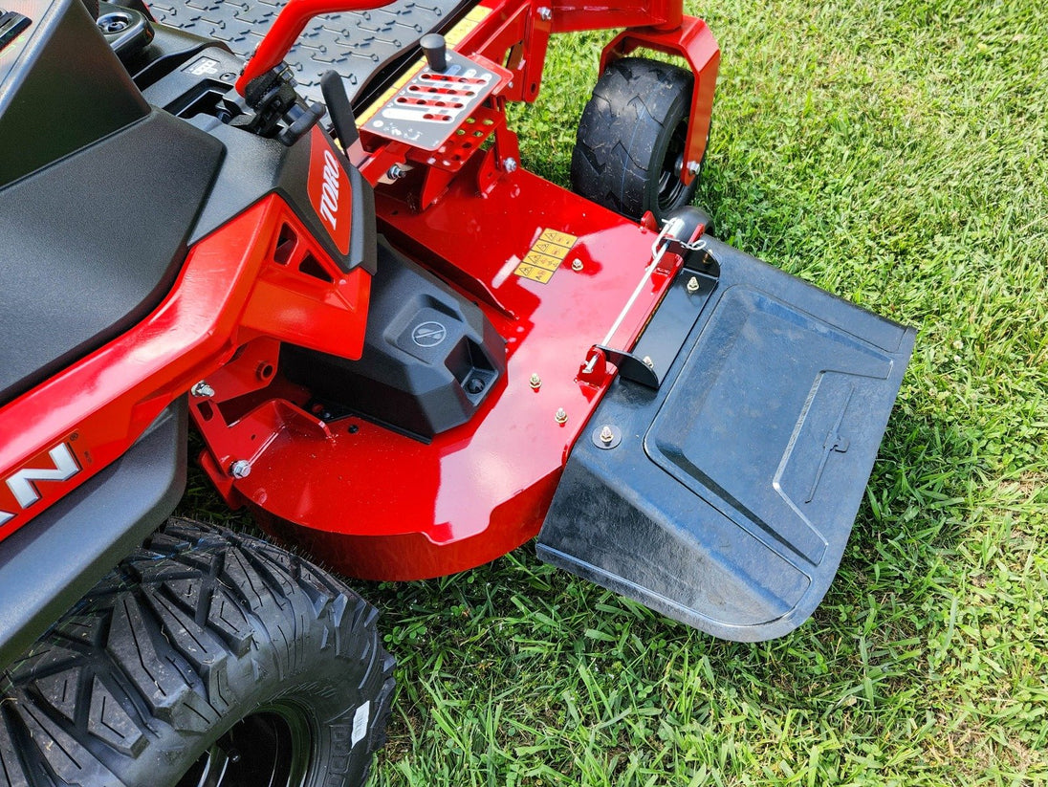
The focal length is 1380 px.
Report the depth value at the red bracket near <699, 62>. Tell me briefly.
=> 2.36 m.
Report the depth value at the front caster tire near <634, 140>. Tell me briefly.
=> 2.36 m.
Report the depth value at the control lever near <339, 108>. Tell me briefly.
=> 1.76 m.
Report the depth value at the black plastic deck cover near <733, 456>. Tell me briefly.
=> 1.95 m.
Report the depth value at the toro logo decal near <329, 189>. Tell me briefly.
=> 1.74 m.
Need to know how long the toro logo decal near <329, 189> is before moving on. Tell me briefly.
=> Looks like 0.17 m.
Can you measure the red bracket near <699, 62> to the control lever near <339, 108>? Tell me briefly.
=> roughly 0.82 m
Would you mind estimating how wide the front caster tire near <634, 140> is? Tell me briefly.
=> I'd estimate 0.18 m.
